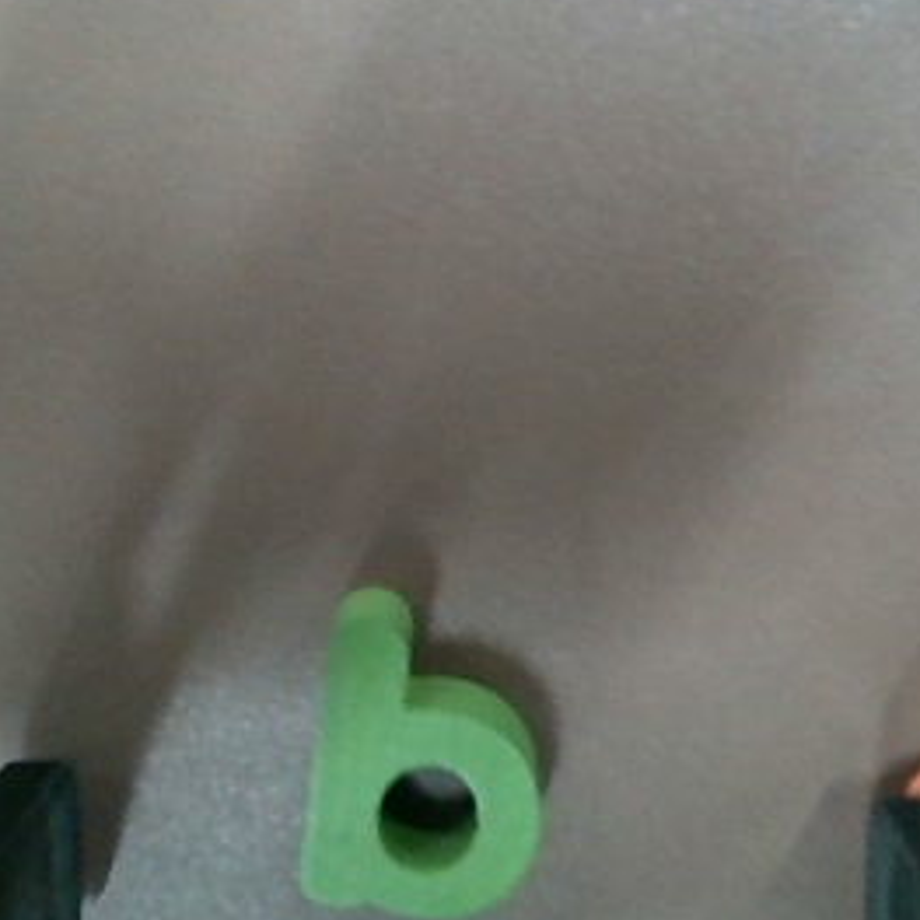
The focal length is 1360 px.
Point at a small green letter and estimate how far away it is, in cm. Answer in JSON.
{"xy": [393, 722], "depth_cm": 13.8}
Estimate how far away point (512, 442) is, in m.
0.14
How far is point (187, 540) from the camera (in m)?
0.14
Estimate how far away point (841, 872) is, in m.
0.15
